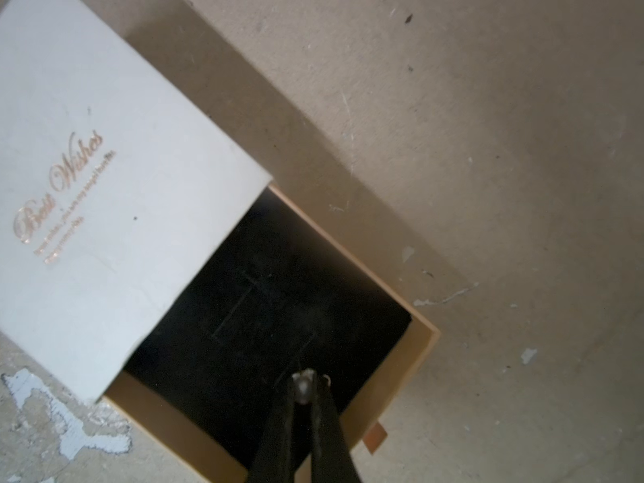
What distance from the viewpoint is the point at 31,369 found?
112 millimetres

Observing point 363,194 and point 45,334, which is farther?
point 363,194

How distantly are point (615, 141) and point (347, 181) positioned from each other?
0.393 ft

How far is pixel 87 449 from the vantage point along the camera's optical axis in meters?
0.116

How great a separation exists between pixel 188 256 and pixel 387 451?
4.82 inches

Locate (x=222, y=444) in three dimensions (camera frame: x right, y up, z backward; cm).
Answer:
(-3.8, -7.2, -10.0)

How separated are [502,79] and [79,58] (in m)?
0.160

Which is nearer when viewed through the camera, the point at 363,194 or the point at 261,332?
the point at 261,332

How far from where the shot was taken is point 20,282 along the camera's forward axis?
7.7cm

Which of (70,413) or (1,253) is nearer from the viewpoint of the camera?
(1,253)

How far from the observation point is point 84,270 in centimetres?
7.9

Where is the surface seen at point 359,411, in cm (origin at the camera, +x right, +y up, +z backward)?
(1.3, -5.8, -10.1)

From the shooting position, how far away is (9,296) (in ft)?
0.252

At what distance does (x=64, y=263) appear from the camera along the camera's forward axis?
0.078 metres

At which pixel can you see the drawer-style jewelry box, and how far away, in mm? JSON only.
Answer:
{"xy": [80, 188], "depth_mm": 77}

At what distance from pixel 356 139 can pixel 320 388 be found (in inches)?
3.64

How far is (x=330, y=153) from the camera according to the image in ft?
0.390

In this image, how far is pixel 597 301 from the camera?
135 mm
